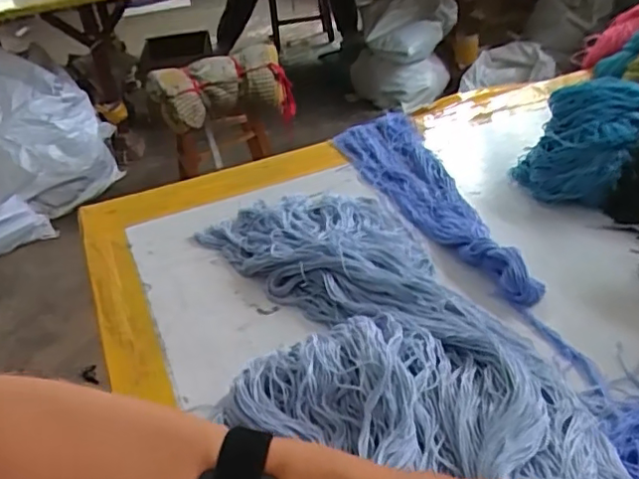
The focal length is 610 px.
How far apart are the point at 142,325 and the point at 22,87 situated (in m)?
1.85

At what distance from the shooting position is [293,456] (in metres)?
0.28

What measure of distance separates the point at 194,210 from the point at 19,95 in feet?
5.45

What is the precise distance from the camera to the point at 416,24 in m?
2.48

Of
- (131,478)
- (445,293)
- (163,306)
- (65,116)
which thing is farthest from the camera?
(65,116)

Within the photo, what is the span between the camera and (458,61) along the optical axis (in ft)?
8.19

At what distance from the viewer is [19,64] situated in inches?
81.20

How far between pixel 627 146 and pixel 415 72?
1919 millimetres

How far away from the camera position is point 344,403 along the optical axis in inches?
16.37

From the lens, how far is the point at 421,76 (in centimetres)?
246.8

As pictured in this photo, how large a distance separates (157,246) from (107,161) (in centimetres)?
165.7

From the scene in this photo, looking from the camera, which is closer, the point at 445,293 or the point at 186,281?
the point at 445,293

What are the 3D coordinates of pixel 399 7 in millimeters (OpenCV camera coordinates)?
(339, -978, 2550)

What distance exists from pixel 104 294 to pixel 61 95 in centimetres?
175.4

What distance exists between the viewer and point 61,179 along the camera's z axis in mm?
2132

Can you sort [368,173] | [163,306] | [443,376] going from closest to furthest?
[443,376]
[163,306]
[368,173]

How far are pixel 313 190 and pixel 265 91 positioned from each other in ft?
3.80

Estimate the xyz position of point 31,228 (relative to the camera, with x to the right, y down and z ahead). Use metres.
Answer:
(-0.931, -0.037, 1.938)

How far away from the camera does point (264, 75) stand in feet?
6.01

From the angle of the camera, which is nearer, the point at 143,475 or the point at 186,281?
the point at 143,475

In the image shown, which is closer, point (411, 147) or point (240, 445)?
point (240, 445)

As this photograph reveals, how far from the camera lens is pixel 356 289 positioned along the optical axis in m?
0.54

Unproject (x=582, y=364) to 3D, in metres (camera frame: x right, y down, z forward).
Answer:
(0.202, 0.096, 0.472)
